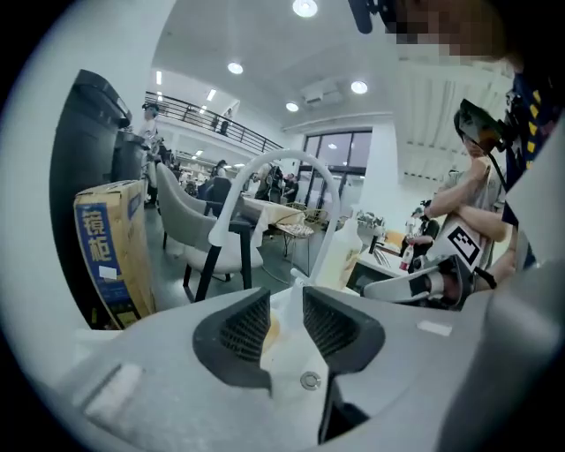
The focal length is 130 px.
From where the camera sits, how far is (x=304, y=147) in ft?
19.253

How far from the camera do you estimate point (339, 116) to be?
397.4 cm

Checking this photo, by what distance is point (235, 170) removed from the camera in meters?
5.260

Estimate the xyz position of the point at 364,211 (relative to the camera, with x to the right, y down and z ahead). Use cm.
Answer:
(269.7, -37.1, 407.6)

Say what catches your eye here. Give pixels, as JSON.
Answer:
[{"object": "soap", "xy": [271, 331]}]

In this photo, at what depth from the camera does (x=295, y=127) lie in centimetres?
545.7

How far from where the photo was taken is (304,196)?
600.1 centimetres

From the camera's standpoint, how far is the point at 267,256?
1727 mm

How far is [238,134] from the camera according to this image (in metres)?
4.741

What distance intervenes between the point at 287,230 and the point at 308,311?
1.149 meters

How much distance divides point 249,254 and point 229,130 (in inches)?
230.01

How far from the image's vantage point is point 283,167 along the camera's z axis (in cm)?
634.9

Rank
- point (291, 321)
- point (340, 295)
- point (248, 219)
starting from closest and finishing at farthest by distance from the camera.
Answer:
point (340, 295)
point (291, 321)
point (248, 219)

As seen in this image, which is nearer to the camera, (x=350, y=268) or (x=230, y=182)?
(x=350, y=268)

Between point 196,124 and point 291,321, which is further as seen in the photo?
point 196,124

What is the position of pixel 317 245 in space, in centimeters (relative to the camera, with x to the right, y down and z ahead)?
(70.0, 49.1, 271.3)

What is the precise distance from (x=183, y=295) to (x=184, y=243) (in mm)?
624

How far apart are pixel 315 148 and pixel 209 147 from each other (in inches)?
180.10
